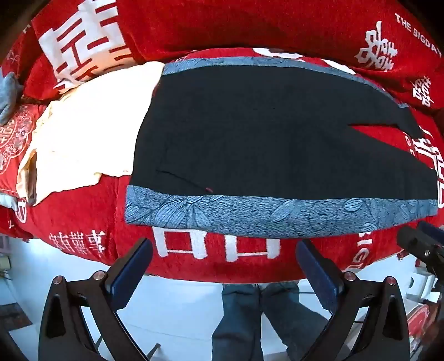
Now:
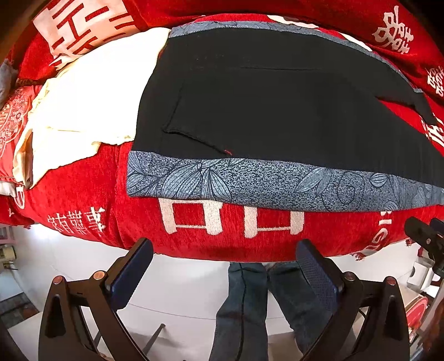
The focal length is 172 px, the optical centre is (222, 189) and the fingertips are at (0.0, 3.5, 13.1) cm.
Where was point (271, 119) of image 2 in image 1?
[247, 162]
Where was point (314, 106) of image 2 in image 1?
[286, 147]
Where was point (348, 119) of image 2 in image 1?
[319, 155]
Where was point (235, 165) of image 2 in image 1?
[214, 201]
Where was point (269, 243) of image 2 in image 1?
[249, 266]
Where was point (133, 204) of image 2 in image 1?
[131, 231]
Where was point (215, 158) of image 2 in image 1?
[198, 195]
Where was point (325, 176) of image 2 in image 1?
[296, 207]
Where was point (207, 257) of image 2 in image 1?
[196, 278]
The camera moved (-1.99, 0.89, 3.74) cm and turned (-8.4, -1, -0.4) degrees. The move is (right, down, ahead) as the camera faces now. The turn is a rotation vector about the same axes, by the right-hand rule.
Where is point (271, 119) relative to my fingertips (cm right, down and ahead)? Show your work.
Same point in image 1: (247, 162)
Lens distortion: too large to triangulate
Estimated depth ~ 18.3 cm
Right of the camera ~ 5.7 cm
Down from the camera ~ -8.1 cm
From the fingertips = (right, down, depth) - fingertips = (5.7, -8.1, 18.3) - (0.0, 3.5, 13.1) = (5.7, -11.6, 5.2) cm
Between the fingers? no
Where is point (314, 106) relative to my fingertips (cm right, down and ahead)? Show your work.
Same point in image 1: (286, 147)
Lens distortion: too large to triangulate
Estimated depth ~ 17.0 cm
Right of the camera ~ 11.2 cm
Down from the camera ~ -10.1 cm
From the fingertips = (right, down, depth) - fingertips = (11.2, -10.1, 17.0) - (0.0, 3.5, 13.1) = (11.2, -13.6, 3.9) cm
Between the fingers? no
